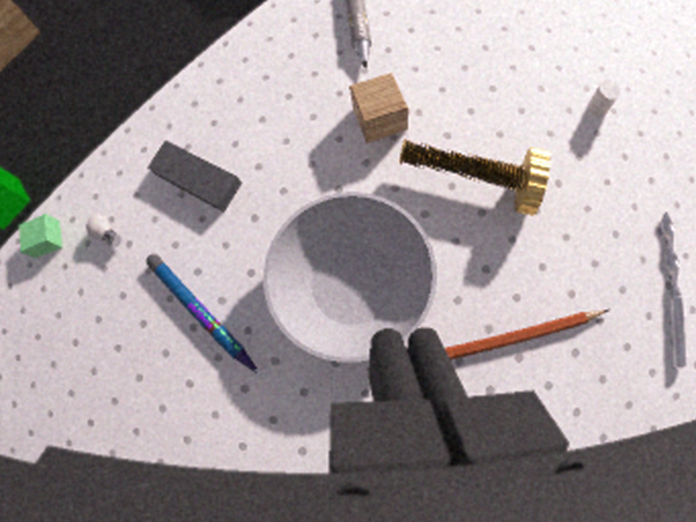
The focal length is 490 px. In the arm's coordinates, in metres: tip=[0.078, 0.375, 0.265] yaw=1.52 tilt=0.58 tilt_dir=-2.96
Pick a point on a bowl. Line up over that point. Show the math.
Bowl: at (348, 274)
Going straight down, the gripper lands at: (395, 365)
Gap right in the image ≈ -0.031 m
Gap up in the image ≈ 0.065 m
Image right, in the arm's axes = (cos(yaw), sin(yaw)) = (cos(1.52), sin(1.52)) = (0.051, 0.999)
Image up, in the arm's axes = (-sin(yaw), cos(yaw)) = (-0.999, 0.051)
Move = gap right × image right + gap up × image up = -0.031 × (0.051, 0.999) + 0.065 × (-0.999, 0.051) = (-0.067, -0.028) m
New position = tip + move = (0.078, 0.375) + (-0.067, -0.028) = (0.011, 0.347) m
Distance to move = √((-0.067)² + (-0.028)²) = 0.073 m
Lined up before the move (within 0.02 m)? 0.073 ≥ 0.02, so no
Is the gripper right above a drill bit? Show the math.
Drill bit: at (674, 296)
Going straight down, the gripper lands at: (395, 365)
Gap right in the image ≈ 0.218 m
Gap up in the image ≈ 0.029 m
Image right, in the arm's axes = (cos(yaw), sin(yaw)) = (cos(1.52), sin(1.52)) = (0.051, 0.999)
Image up, in the arm's axes = (-sin(yaw), cos(yaw)) = (-0.999, 0.051)
Move = gap right × image right + gap up × image up = 0.218 × (0.051, 0.999) + 0.029 × (-0.999, 0.051) = (-0.018, 0.219) m
New position = tip + move = (0.078, 0.375) + (-0.018, 0.219) = (0.060, 0.594) m
Distance to move = √((-0.018)² + 0.219²) = 0.220 m
Lined up (within 0.02 m)? 0.220 ≥ 0.02, so no
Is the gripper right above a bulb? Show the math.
Bulb: at (103, 231)
Going straight down, the gripper lands at: (395, 365)
Gap right in the image ≈ -0.228 m
Gap up in the image ≈ 0.101 m
Image right, in the arm's axes = (cos(yaw), sin(yaw)) = (cos(1.52), sin(1.52)) = (0.051, 0.999)
Image up, in the arm's axes = (-sin(yaw), cos(yaw)) = (-0.999, 0.051)
Move = gap right × image right + gap up × image up = -0.228 × (0.051, 0.999) + 0.101 × (-0.999, 0.051) = (-0.113, -0.223) m
New position = tip + move = (0.078, 0.375) + (-0.113, -0.223) = (-0.035, 0.152) m
Distance to move = √((-0.113)² + (-0.223)²) = 0.250 m
Lined up (within 0.02 m)? 0.250 ≥ 0.02, so no
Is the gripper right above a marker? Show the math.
Marker: at (201, 312)
Going straight down, the gripper lands at: (395, 365)
Gap right in the image ≈ -0.138 m
Gap up in the image ≈ 0.037 m
Image right, in the arm's axes = (cos(yaw), sin(yaw)) = (cos(1.52), sin(1.52)) = (0.051, 0.999)
Image up, in the arm's axes = (-sin(yaw), cos(yaw)) = (-0.999, 0.051)
Move = gap right × image right + gap up × image up = -0.138 × (0.051, 0.999) + 0.037 × (-0.999, 0.051) = (-0.044, -0.136) m
New position = tip + move = (0.078, 0.375) + (-0.044, -0.136) = (0.034, 0.239) m
Distance to move = √((-0.044)² + (-0.136)²) = 0.143 m
Lined up (within 0.02 m)? 0.143 ≥ 0.02, so no
